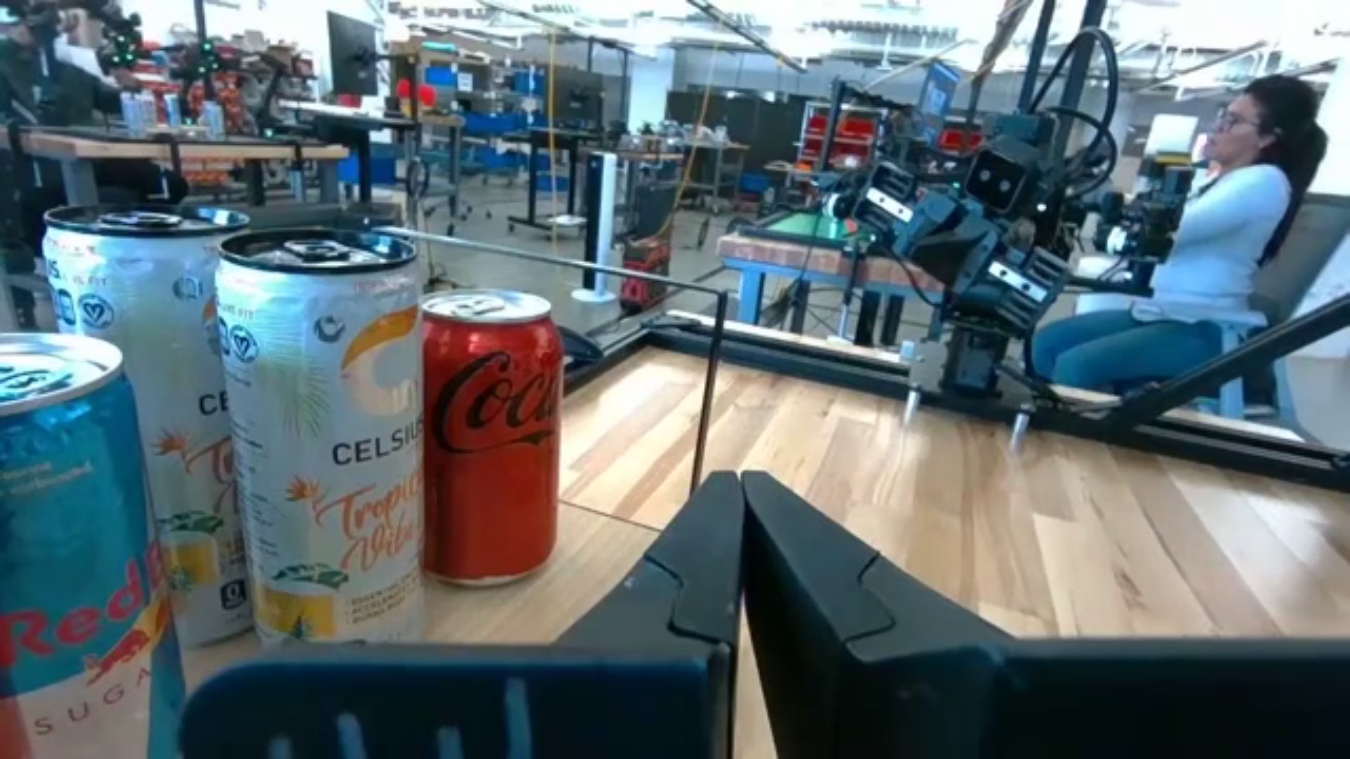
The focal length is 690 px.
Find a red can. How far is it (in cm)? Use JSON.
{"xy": [490, 334], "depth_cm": 26.7}
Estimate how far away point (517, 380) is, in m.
0.27
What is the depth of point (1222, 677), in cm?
3.5
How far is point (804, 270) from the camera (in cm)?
178.9
